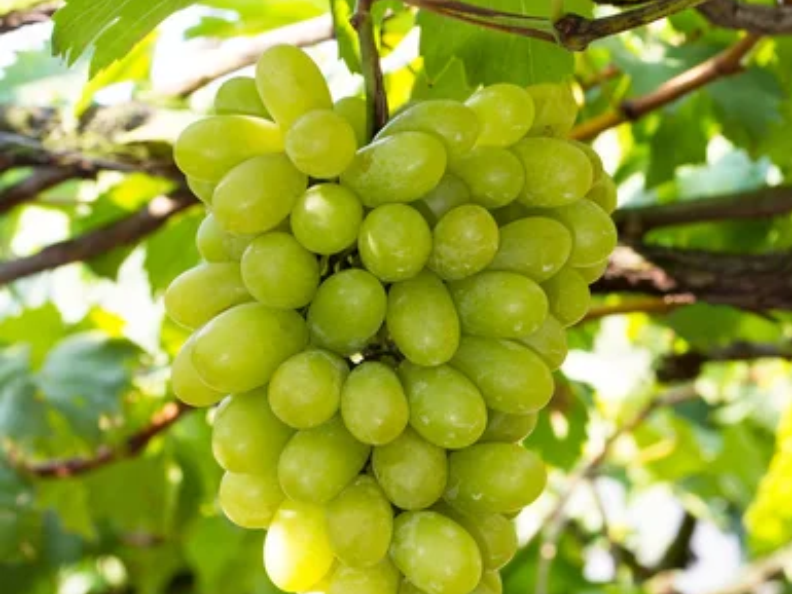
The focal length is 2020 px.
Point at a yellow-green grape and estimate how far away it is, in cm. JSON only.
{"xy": [225, 144], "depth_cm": 46.3}
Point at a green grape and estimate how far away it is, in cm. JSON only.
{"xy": [247, 346], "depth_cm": 44.0}
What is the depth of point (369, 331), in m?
0.448
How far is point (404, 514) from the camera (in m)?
0.450
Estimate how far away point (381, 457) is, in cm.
45.0
